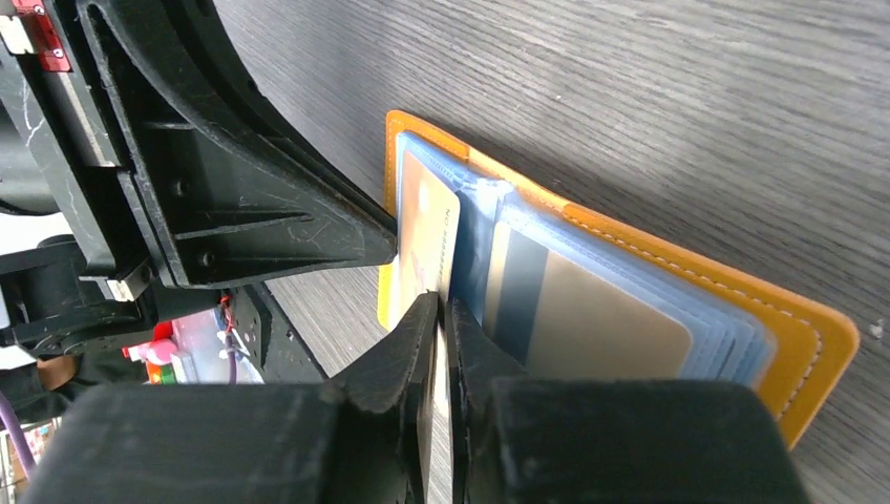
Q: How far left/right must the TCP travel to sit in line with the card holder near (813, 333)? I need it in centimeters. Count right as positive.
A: +7.2
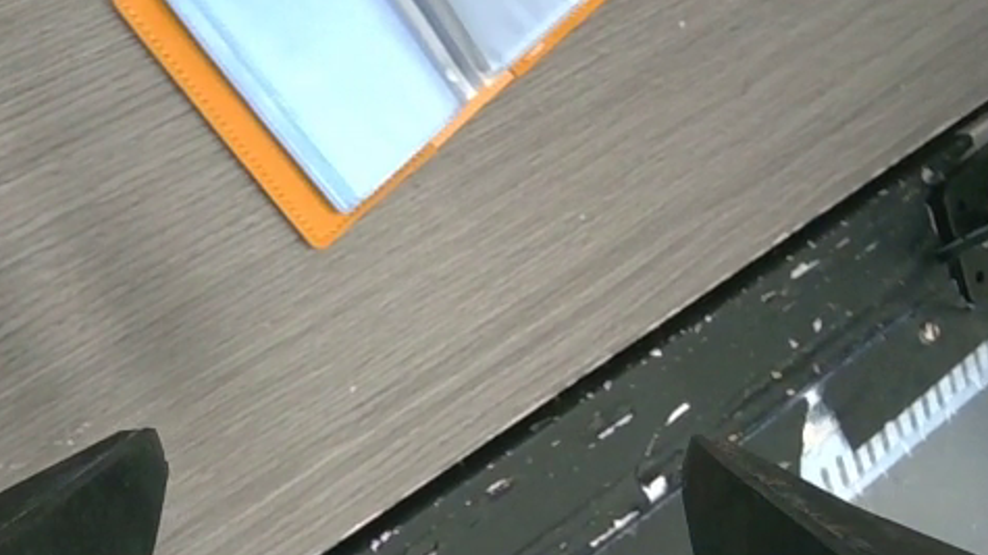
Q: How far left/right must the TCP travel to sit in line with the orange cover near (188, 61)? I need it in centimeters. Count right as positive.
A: -7.5
